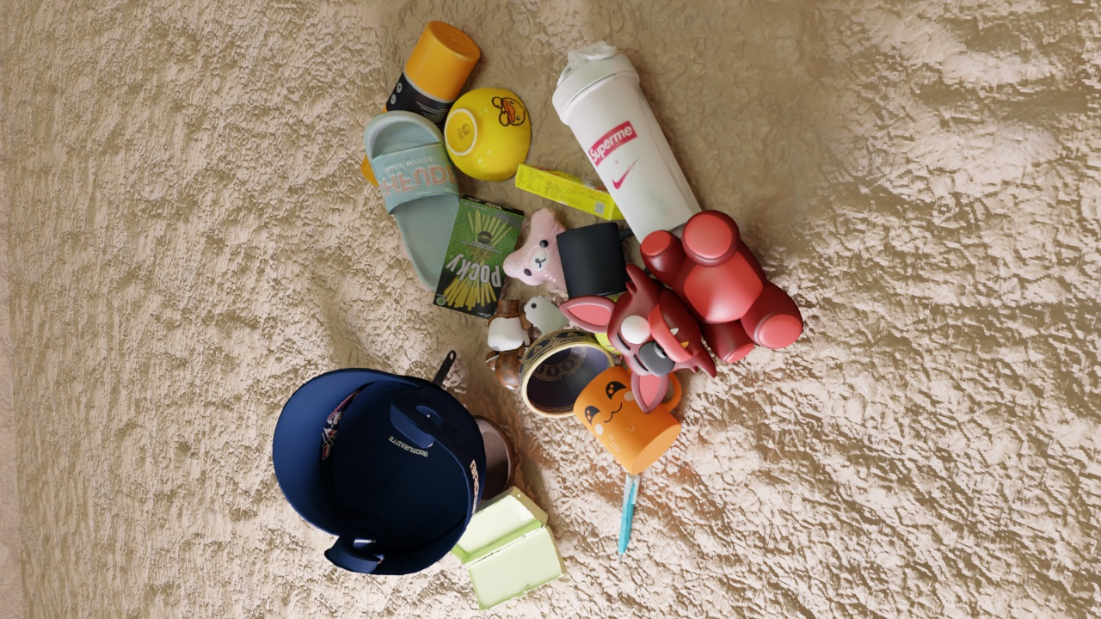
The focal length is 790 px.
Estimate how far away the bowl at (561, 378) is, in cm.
92.6
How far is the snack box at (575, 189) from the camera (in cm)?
91.8
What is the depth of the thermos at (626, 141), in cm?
83.4
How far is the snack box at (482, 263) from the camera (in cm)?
100.9
